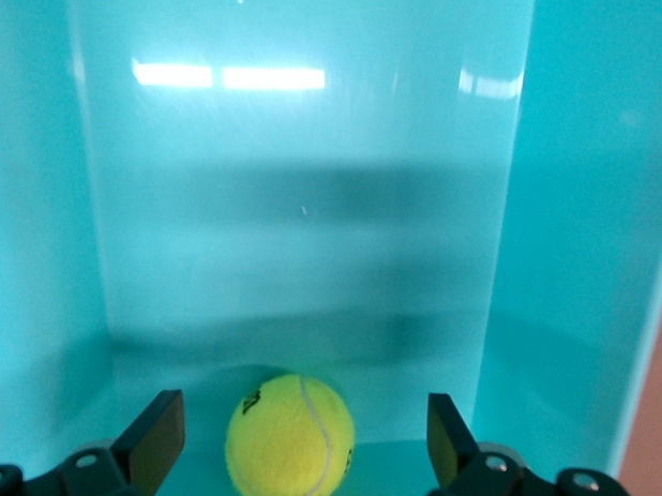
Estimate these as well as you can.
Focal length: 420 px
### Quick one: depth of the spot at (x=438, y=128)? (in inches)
8.3

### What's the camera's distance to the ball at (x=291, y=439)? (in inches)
7.6

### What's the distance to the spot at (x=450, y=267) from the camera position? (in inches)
9.1

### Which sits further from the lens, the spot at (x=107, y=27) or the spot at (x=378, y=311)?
spot at (x=378, y=311)

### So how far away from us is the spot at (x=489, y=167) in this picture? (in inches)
8.6

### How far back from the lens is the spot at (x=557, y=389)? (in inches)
7.4

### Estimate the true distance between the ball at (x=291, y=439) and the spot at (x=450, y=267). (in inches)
4.8

